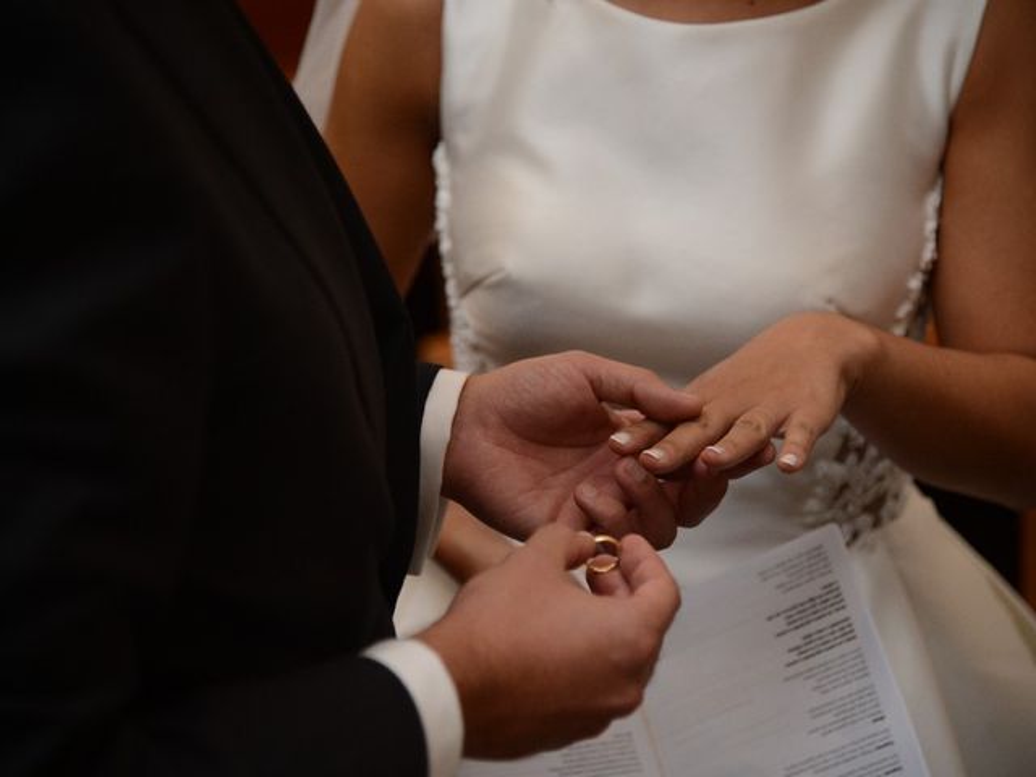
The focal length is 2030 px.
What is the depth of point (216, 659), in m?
0.721
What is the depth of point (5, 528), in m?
0.644
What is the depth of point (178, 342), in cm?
67.9
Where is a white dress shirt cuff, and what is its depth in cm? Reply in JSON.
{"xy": [434, 460], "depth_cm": 93.4}
